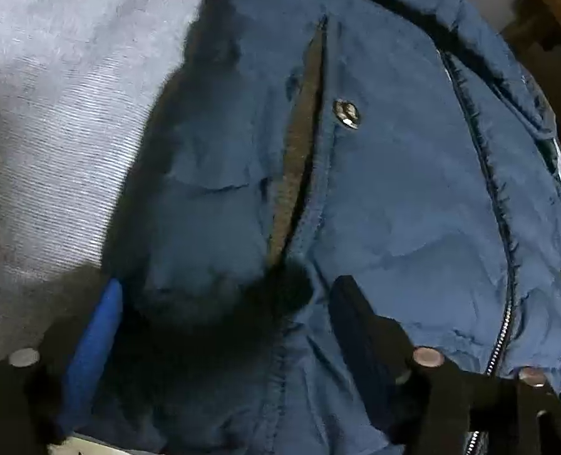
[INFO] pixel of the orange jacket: Not visible.
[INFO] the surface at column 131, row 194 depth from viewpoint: 13cm.
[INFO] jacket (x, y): column 380, row 154
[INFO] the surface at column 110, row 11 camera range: 15cm.
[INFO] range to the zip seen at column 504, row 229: 24cm.
